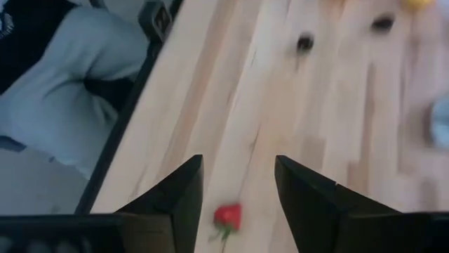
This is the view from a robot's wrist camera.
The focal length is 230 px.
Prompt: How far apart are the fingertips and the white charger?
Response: white charger not visible

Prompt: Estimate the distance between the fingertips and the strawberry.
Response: 0.195 metres

